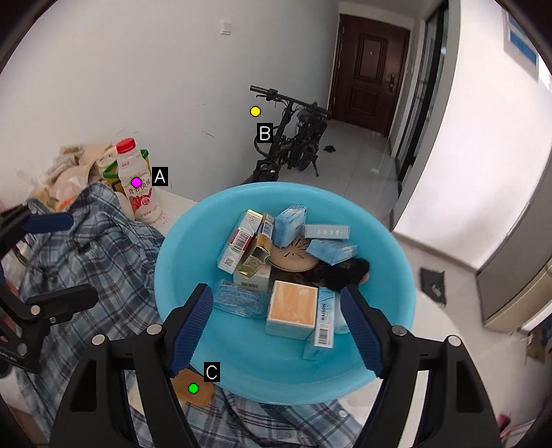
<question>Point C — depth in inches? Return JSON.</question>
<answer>{"result_in": 7.7}</answer>
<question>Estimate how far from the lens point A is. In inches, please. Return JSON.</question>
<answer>{"result_in": 13.4}</answer>
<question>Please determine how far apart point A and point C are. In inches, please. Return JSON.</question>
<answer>{"result_in": 14.4}</answer>
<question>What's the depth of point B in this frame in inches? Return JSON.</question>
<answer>{"result_in": 56.7}</answer>
